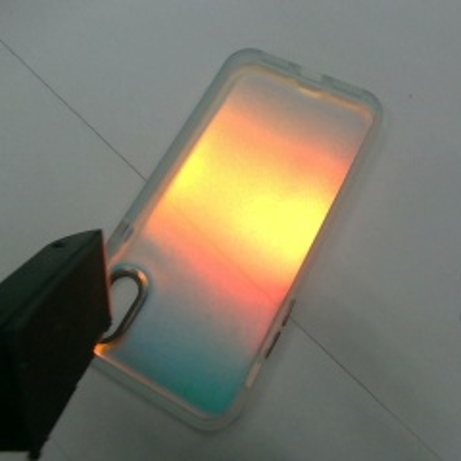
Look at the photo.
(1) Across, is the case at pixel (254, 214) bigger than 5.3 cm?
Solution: Yes.
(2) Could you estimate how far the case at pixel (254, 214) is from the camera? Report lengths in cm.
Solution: It's 17 cm away.
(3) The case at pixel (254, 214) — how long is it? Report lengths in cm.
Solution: Estimated 15 cm.
